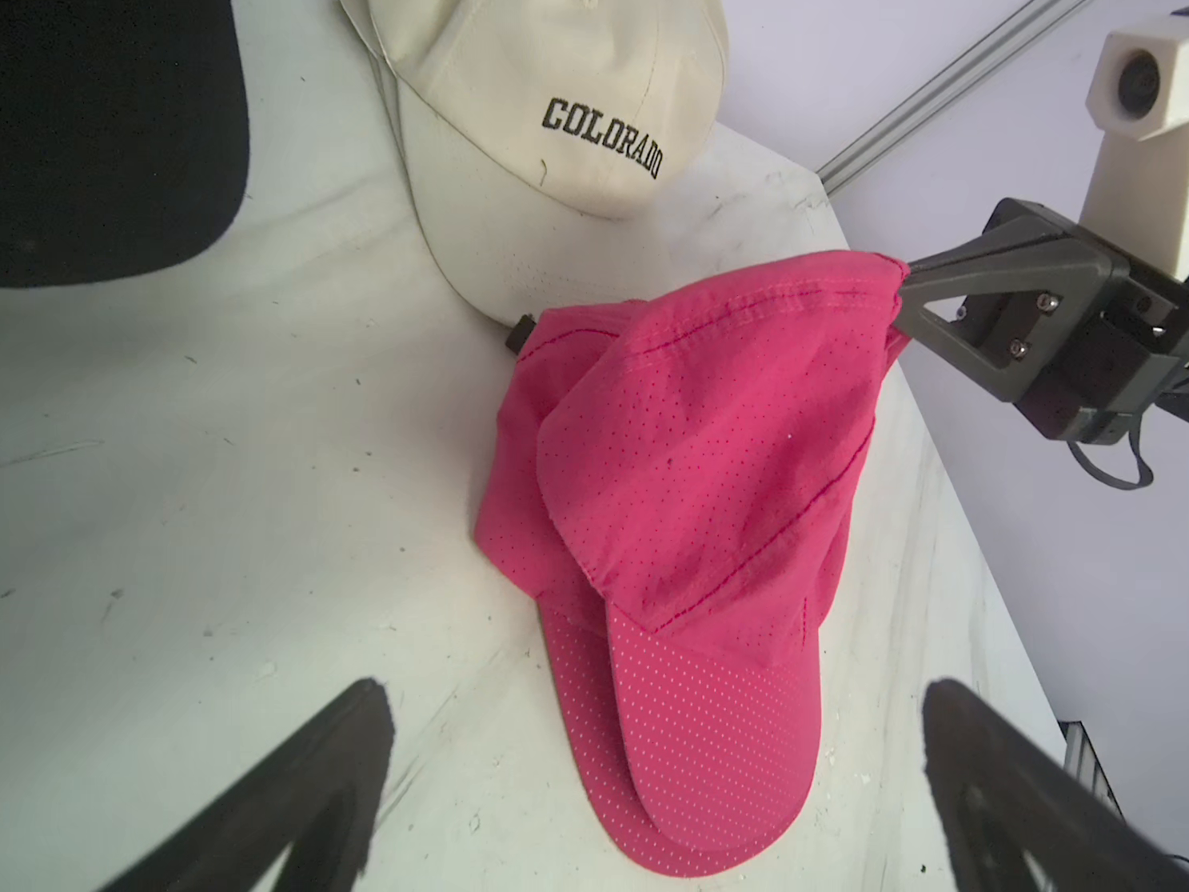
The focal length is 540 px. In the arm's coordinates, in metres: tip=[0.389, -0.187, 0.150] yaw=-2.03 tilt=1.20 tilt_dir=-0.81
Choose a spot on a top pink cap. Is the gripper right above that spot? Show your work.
Top pink cap: pixel (704, 463)
Where the gripper would land: (399, 751)
Offset right in the image ~ 0.046 m
Offset up in the image ~ 0.075 m
Image right, in the arm's axes = (cos(yaw), sin(yaw)) = (cos(-2.03), sin(-2.03)) = (-0.443, -0.896)
Image up, in the arm's axes = (-sin(yaw), cos(yaw)) = (0.896, -0.443)
Move = offset right * image right + offset up * image up = 0.046 * (-0.443, -0.896) + 0.075 * (0.896, -0.443) = (0.047, -0.074) m
Goal = tip + move = (0.389, -0.187) + (0.047, -0.074) = (0.436, -0.261) m
Distance to move = sqrt(0.047**2 + (-0.074)**2) = 0.088 m
Lined up (within 0.02 m)? 0.088 >= 0.02, so no
